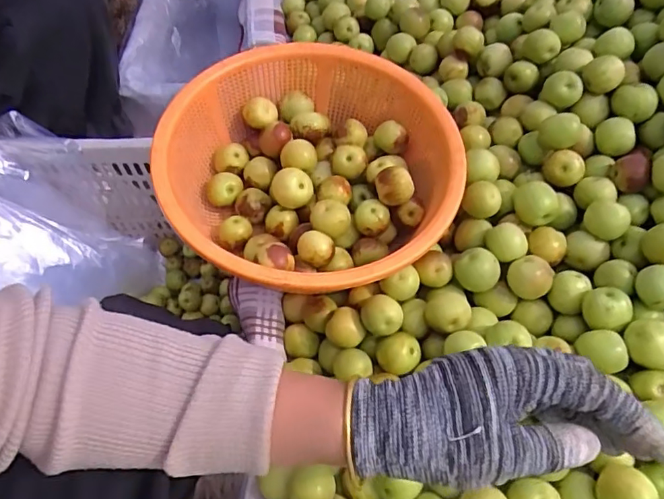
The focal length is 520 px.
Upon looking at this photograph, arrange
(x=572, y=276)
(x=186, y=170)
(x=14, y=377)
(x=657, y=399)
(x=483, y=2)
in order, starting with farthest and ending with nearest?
(x=483, y=2) → (x=186, y=170) → (x=572, y=276) → (x=657, y=399) → (x=14, y=377)

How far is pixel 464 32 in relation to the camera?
519 millimetres

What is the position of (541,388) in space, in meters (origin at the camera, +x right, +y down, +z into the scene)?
(0.100, 0.066, 0.258)

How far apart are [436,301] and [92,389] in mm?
252

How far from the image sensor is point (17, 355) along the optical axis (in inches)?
10.67

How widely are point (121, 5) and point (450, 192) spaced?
152.5 centimetres

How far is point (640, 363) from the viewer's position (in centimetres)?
38.7

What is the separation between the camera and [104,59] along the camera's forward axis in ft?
2.428

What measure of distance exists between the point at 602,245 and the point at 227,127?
375 mm

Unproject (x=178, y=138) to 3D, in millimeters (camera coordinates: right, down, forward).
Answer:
(-141, -102, 472)

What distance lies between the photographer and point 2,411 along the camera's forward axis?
0.267 metres

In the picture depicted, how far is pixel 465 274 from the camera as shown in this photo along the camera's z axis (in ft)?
1.415

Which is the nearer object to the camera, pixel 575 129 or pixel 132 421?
pixel 132 421

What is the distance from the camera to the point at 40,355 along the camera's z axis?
0.903ft

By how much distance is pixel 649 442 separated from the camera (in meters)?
0.258

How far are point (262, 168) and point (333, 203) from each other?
101 millimetres

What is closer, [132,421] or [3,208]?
[132,421]

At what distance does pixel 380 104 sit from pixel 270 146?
0.420 feet

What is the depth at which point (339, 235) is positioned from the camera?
1.524 ft

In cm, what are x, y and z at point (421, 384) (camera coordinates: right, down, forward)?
(4.5, 6.8, 27.1)

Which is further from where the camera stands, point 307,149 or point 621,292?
point 307,149

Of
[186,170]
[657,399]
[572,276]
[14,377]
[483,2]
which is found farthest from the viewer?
[483,2]

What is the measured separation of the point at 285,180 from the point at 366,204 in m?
0.076
